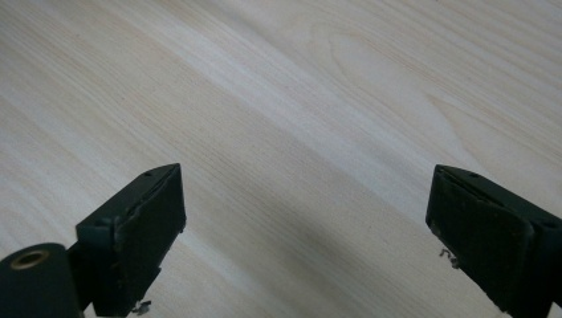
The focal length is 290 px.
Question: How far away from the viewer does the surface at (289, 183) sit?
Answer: 15cm

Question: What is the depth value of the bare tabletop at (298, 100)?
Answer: 17cm

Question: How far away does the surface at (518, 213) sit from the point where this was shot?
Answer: 6cm

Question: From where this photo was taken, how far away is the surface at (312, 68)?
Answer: 17cm

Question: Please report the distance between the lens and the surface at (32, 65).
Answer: 17cm

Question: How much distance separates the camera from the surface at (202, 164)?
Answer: 16cm

